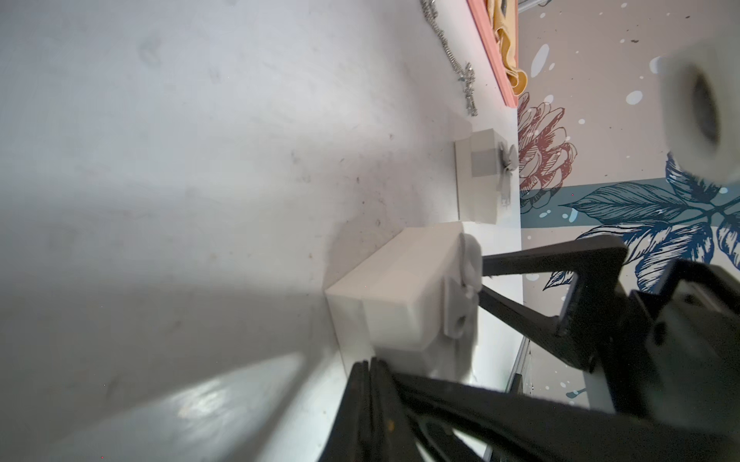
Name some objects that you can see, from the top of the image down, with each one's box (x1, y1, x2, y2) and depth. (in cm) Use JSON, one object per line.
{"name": "pink tray", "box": [467, 0, 518, 108], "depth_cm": 36.8}
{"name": "yellow ribbon", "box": [488, 0, 528, 96], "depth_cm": 33.7}

